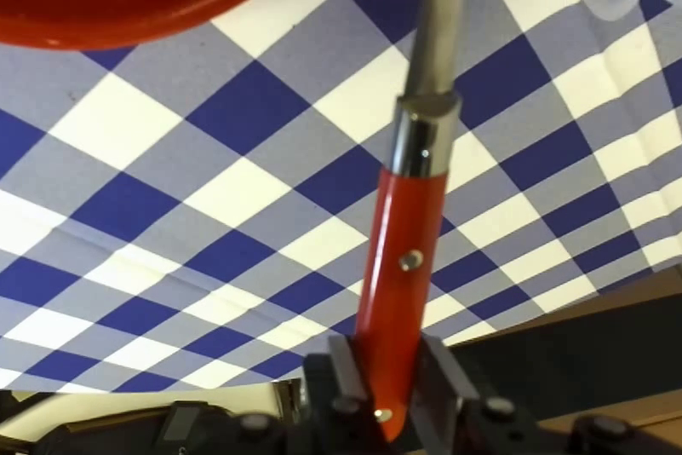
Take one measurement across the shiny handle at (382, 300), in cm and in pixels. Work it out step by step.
True size: about 1.5 cm
Edge pixels: (360, 297), (423, 308)
Size in the image = sqrt((423 - 360)^2 + (308 - 297)^2) = 64 px
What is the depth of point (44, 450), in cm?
101.3
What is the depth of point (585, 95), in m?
0.323
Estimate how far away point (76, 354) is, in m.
0.466
